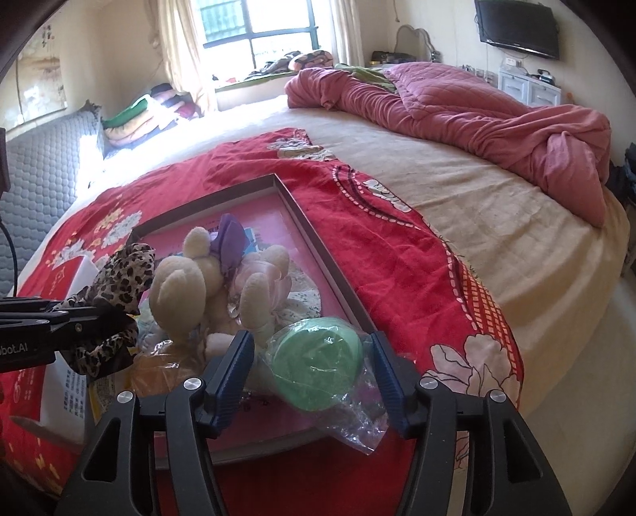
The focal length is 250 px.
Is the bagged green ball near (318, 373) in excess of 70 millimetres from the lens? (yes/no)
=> Yes
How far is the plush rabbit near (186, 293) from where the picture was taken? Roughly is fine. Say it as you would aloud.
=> One hundred eighteen millimetres
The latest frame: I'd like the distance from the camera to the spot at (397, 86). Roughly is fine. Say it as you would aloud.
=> Six hundred thirty-eight millimetres
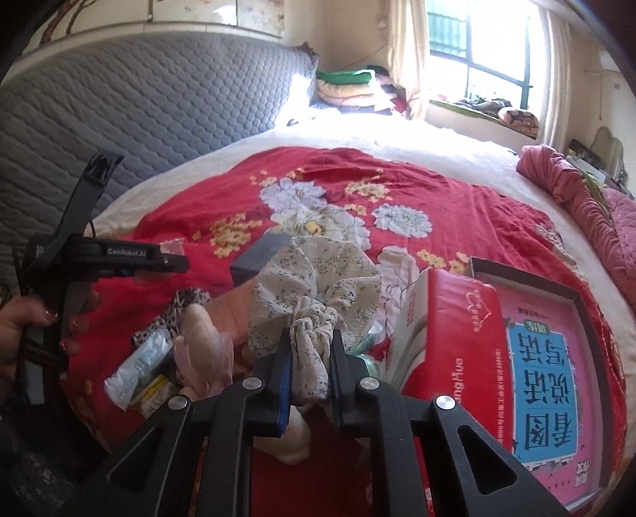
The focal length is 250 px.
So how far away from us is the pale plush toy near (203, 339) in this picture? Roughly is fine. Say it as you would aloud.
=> One hundred thirty-one millimetres
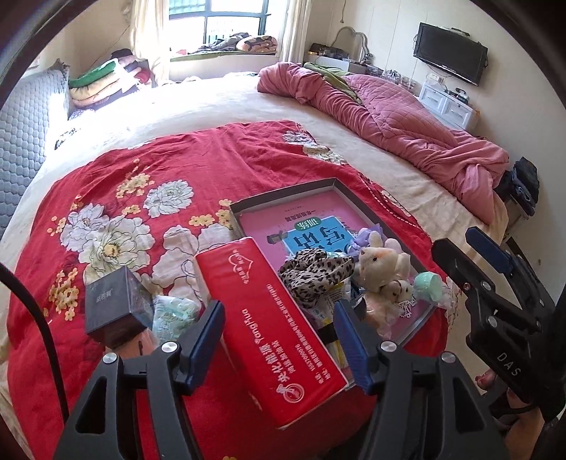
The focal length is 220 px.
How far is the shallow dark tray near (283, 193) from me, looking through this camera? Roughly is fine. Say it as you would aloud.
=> Three hundred seventy-three millimetres
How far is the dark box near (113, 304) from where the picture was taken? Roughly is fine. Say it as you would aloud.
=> One hundred eighty-one millimetres
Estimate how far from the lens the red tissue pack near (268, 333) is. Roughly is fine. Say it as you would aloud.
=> One hundred sixty-eight millimetres
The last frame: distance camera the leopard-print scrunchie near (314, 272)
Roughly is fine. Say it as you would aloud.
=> Two hundred thirty millimetres
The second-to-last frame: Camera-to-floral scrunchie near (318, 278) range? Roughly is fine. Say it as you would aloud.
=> One hundred forty-three millimetres
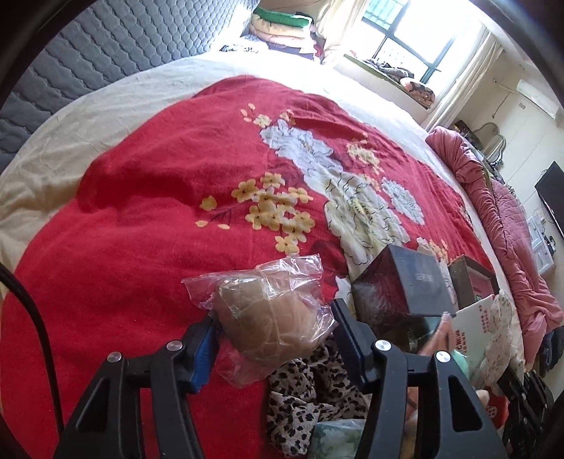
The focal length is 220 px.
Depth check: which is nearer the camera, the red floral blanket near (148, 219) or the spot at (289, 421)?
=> The spot at (289, 421)
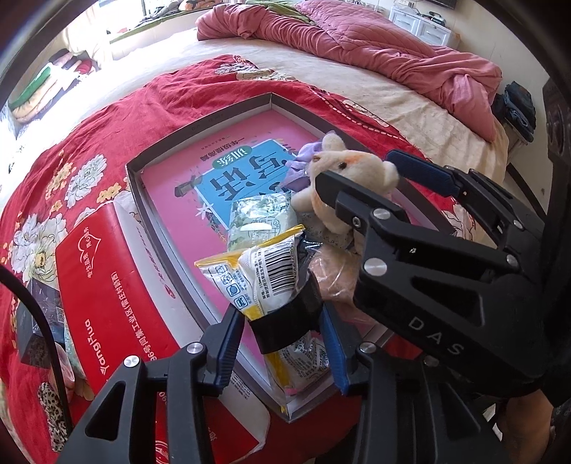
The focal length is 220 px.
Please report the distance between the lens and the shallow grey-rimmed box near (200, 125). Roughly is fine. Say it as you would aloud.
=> Two hundred thirty-five millimetres
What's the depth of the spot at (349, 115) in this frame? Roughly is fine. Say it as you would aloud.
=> Two hundred seventy-one millimetres
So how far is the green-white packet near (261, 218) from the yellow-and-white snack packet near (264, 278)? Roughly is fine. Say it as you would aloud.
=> Sixty-seven millimetres
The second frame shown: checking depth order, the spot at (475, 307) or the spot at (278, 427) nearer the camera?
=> The spot at (278, 427)
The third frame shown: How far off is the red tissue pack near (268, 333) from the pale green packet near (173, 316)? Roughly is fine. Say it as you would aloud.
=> One hundred seventeen millimetres
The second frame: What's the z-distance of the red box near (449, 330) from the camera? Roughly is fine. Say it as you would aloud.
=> One hundred twenty-five millimetres
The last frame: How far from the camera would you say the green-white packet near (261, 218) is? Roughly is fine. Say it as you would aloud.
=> One hundred sixty-four millimetres
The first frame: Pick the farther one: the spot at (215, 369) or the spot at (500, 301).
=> The spot at (500, 301)
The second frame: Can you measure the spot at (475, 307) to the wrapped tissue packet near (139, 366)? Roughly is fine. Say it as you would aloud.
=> Two hundred forty-four millimetres
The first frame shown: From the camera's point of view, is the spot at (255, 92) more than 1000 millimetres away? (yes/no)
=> Yes
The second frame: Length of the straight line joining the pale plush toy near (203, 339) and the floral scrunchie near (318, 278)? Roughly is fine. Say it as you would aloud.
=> Seventy-seven millimetres
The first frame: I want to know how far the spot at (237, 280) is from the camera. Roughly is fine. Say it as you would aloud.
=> One hundred fifty millimetres
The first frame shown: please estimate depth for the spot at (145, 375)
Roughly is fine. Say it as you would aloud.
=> One hundred eleven millimetres
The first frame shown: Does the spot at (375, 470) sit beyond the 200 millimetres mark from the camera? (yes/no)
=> No
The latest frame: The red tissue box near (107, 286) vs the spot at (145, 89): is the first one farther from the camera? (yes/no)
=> No
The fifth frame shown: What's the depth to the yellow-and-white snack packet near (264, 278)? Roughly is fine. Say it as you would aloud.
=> One hundred nine millimetres
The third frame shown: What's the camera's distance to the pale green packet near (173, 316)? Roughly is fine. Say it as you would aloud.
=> Two hundred twelve millimetres
